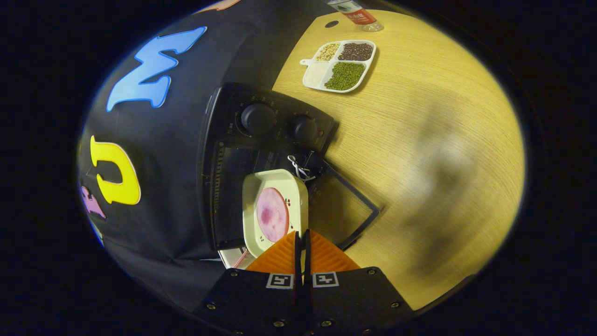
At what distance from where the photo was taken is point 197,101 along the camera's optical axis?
0.316 m

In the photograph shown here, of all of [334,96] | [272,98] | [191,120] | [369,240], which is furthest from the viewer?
[191,120]

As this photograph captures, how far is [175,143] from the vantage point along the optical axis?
0.355m

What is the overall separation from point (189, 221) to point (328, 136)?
60.9cm

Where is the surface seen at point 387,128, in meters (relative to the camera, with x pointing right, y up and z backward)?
(0.121, 0.066, -0.171)

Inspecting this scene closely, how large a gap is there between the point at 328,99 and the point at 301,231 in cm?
25.4

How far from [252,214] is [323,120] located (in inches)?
8.05

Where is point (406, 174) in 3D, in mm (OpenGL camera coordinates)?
(136, -5, -155)

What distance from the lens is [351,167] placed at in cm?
22.2

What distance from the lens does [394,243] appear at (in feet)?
0.518

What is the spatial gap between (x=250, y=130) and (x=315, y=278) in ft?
0.506

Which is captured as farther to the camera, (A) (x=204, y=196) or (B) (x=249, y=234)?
(B) (x=249, y=234)

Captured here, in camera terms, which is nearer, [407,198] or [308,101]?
[407,198]

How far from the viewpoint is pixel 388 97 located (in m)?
0.161

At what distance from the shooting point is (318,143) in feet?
0.762

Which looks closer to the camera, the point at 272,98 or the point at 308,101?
the point at 272,98

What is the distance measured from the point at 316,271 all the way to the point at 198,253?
0.697 m

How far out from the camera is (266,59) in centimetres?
33.5

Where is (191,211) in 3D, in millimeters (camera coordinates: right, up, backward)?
(-419, -176, -452)

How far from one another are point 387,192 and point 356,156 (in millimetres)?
78

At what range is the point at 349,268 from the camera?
0.238 ft

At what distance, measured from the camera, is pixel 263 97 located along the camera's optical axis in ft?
0.460

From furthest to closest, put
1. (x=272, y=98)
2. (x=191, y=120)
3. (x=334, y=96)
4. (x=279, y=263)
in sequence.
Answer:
(x=191, y=120)
(x=334, y=96)
(x=272, y=98)
(x=279, y=263)
